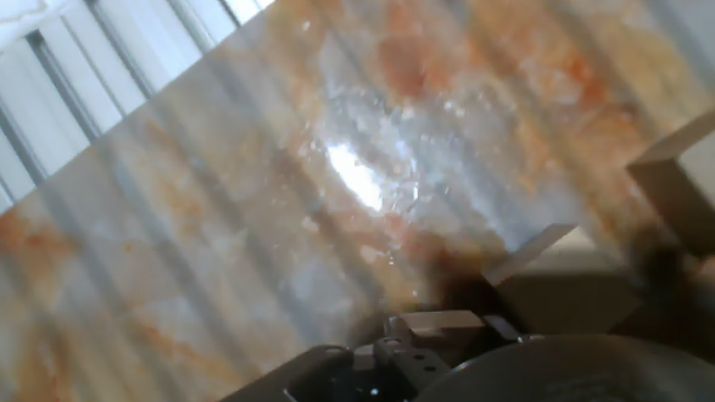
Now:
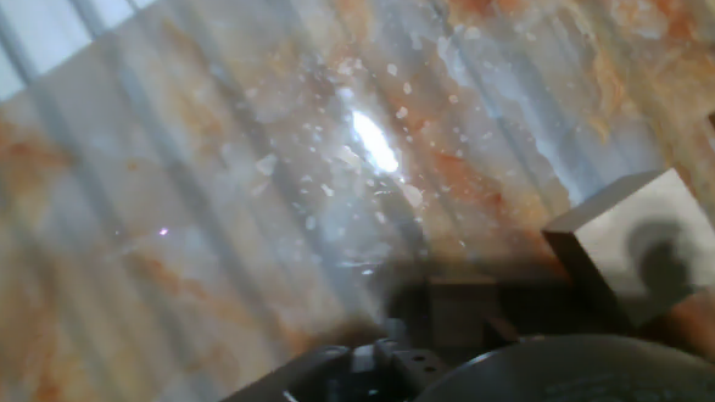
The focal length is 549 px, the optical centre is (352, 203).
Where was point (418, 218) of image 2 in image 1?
[374, 274]
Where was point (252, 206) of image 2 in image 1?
[231, 274]
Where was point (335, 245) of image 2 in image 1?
[304, 302]
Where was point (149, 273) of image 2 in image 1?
[146, 339]
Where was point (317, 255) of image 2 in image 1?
[289, 313]
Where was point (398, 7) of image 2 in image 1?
[344, 95]
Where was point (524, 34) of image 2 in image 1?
[453, 110]
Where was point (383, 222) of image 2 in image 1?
[344, 279]
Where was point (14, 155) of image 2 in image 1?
[29, 245]
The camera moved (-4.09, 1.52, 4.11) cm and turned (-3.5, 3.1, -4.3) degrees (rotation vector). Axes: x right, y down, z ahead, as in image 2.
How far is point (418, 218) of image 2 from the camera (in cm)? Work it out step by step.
Match in image 1: (374, 274)
Lens distortion: small
Corrected for the turn = (374, 274) rotated by (3.5, -3.1, 4.3) degrees = (340, 240)
Disparity in x = 340 − 418 = -78 px
Pixels from centre = 340 − 352 = -12 px
Depth = (focal length × move right − pixels from centre × move ahead) / disparity = (549 × (-4.09) − (-12) × 4.11) / (-78) = (-2245.41 − (-49.32)) / (-78) = -2196.09 / (-78) = 28.2 cm
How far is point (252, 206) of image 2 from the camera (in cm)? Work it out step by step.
Match in image 1: (231, 274)
Lens distortion: small
Corrected for the turn = (231, 274) rotated by (3.5, -3.1, 4.3) degrees = (196, 230)
Disparity in x = 196 − 252 = -56 px
Pixels from centre = 196 − 352 = -156 px
Depth = (focal length × move right − pixels from centre × move ahead) / disparity = (549 × (-4.09) − (-156) × 4.11) / (-56) = (-2245.41 − (-641.16)) / (-56) = -1604.25 / (-56) = 28.6 cm
